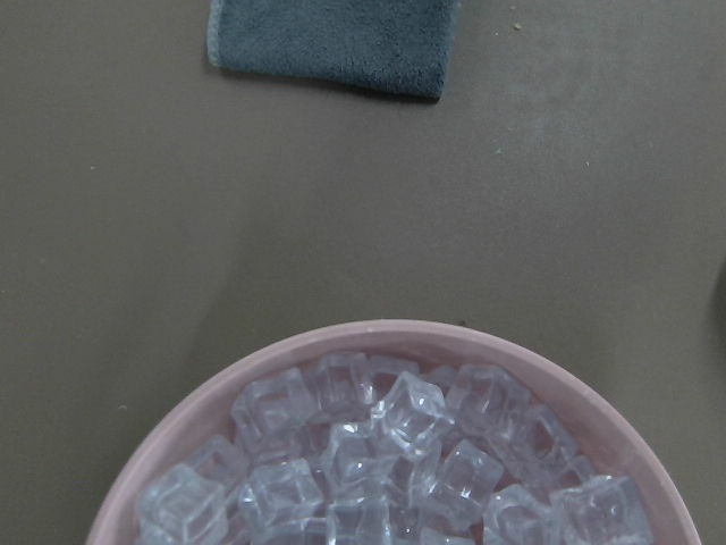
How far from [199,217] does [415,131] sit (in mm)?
121

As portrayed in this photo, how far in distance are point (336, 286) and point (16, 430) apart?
0.175 m

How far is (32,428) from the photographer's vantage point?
0.261 metres

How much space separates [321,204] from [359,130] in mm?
44

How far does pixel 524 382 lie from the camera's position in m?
0.193

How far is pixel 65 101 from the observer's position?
0.902ft

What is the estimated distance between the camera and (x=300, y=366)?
0.656ft

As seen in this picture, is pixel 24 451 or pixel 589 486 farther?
pixel 24 451

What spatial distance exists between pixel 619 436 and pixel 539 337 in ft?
0.301

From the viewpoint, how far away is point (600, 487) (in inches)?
7.16

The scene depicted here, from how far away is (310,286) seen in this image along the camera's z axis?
10.56 inches

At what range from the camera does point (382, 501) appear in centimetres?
20.0

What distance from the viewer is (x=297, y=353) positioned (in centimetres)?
19.7

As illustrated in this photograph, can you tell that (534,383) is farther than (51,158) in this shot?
No

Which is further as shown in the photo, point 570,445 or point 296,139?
point 296,139

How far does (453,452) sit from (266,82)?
0.204m

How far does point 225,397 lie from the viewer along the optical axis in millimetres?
196

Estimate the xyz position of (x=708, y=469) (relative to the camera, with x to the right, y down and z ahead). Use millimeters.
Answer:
(173, 100, 262)

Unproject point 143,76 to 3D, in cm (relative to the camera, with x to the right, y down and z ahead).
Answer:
(-11.6, -10.2, 27.6)

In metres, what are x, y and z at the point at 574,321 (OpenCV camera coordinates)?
(0.107, 0.026, 0.268)

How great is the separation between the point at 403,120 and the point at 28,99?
0.197m
